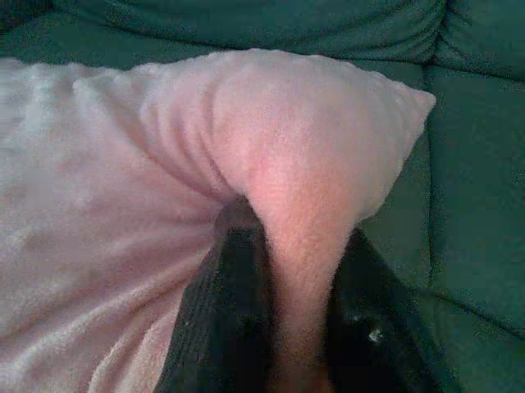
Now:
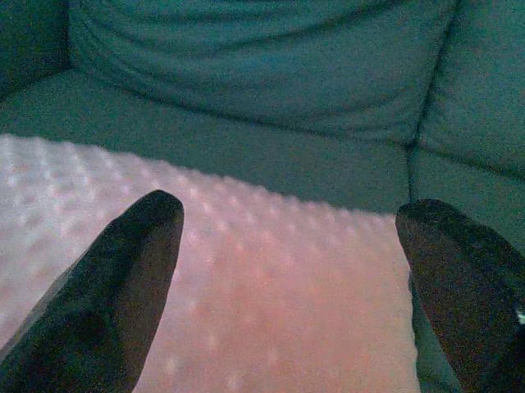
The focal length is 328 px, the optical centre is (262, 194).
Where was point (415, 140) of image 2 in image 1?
[433, 56]
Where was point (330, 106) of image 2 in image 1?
[334, 22]
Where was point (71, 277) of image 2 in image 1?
on the gripper
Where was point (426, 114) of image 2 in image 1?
[446, 23]
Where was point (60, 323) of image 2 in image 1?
on the gripper
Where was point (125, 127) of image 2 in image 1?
[115, 65]
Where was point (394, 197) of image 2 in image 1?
hidden
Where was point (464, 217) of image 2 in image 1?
on the gripper
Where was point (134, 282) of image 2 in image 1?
on the gripper
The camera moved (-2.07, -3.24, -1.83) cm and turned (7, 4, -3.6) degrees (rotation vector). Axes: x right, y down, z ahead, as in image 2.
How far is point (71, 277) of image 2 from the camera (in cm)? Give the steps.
Same point in image 1: it moves with the camera, so can't triangulate
Depth by eye ≈ 6.2 cm
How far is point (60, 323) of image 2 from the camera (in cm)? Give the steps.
Same point in image 1: it moves with the camera, so can't triangulate
Depth by eye ≈ 5.4 cm
